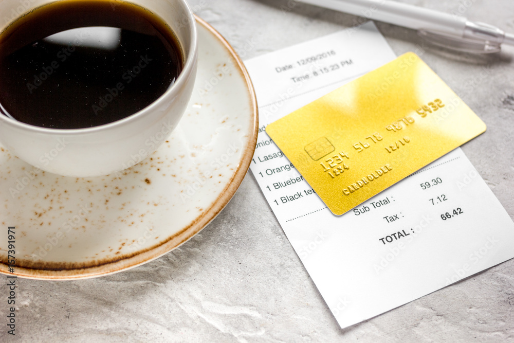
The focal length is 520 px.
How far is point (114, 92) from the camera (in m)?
0.196
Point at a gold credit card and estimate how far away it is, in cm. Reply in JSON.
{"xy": [375, 131], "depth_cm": 24.1}
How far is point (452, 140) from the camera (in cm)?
24.3
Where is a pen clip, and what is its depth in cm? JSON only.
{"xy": [460, 42], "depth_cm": 27.5}
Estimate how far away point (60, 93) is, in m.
0.194
